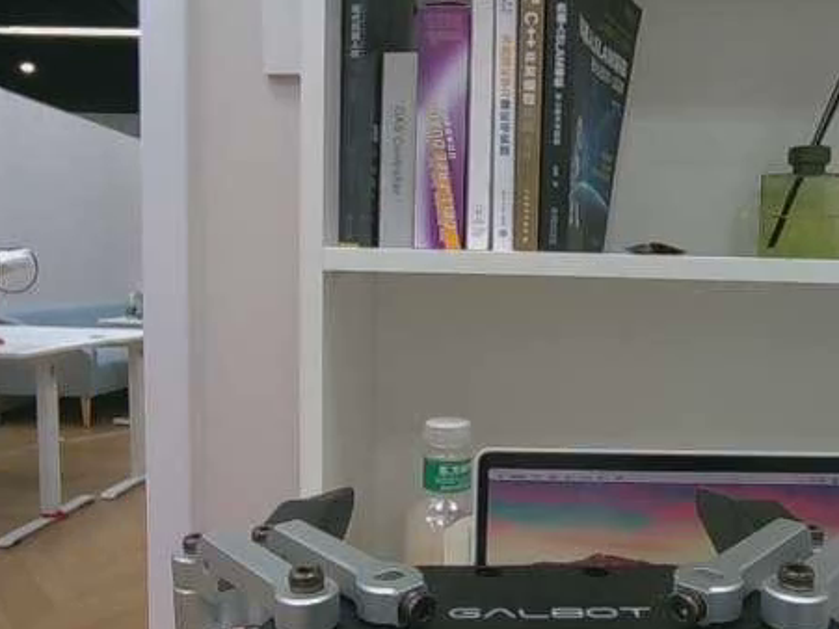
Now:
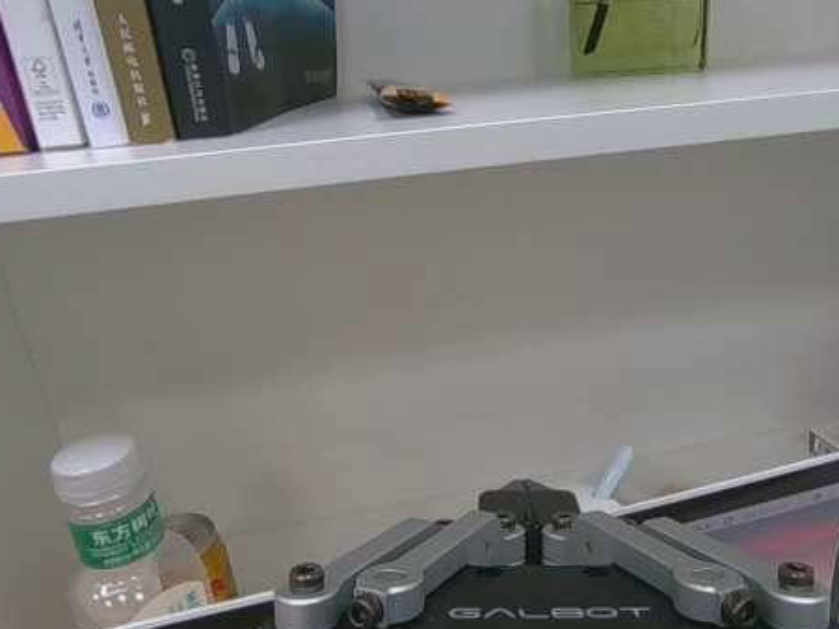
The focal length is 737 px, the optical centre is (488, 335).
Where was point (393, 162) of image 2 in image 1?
[656, 270]
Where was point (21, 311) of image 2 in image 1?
[379, 365]
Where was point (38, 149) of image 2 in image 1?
[465, 248]
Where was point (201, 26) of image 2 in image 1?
[563, 198]
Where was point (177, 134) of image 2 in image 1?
[538, 249]
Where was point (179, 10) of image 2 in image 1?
[554, 189]
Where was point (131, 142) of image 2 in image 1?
[513, 249]
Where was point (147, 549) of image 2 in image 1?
[463, 488]
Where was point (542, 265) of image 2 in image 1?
[723, 393]
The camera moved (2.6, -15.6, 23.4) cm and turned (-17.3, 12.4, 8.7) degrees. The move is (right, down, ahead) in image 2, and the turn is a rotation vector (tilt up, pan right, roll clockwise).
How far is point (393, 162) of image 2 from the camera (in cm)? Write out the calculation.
Match in image 1: (656, 270)
Lens distortion: small
With the camera's turn undone = (656, 270) rotated by (17.3, -12.4, -8.7) degrees = (470, 22)
Disparity in y = 22 - 162 = -140 px
Pixels from centre = 22 - 335 = -313 px
Depth = (focal length × move down - pixels from centre × move ahead) / disparity = (737 × (-15.6) - (-313) × 23.4) / (-140) = (-11497.2 - (-7324.2)) / (-140) = -4173 / (-140) = 29.8 cm
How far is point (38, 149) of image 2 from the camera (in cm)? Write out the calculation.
Match in image 1: (465, 248)
Lens distortion: small
With the camera's turn undone = (465, 248) rotated by (17.3, -12.4, -8.7) degrees = (258, 17)
Disparity in x = 258 - 38 = 220 px
Pixels from centre = 258 - 488 = -230 px
Depth = (focal length × move right - pixels from centre × move ahead) / disparity = (737 × 2.6 - (-230) × 23.4) / 220 = (1916.2 - (-5382)) / 220 = 7298.2 / 220 = 33.2 cm
